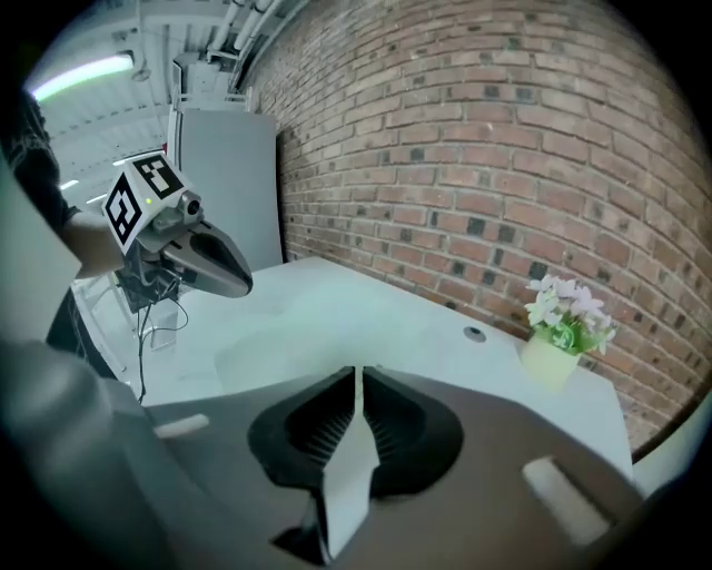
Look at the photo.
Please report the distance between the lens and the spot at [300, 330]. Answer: The z-distance from the camera to the spot at [300, 330] is 35 cm.
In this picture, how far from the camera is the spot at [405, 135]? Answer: The image puts the spot at [405, 135] at a depth of 38 cm.
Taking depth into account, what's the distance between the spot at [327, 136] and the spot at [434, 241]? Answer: distance from the spot at [327, 136] to the spot at [434, 241] is roughly 61 cm
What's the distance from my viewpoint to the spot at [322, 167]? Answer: The depth at the spot at [322, 167] is 64 cm.
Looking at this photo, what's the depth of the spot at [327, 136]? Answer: The spot at [327, 136] is at a depth of 56 cm.
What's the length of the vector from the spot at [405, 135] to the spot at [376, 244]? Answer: The spot at [405, 135] and the spot at [376, 244] sit about 36 cm from each other.
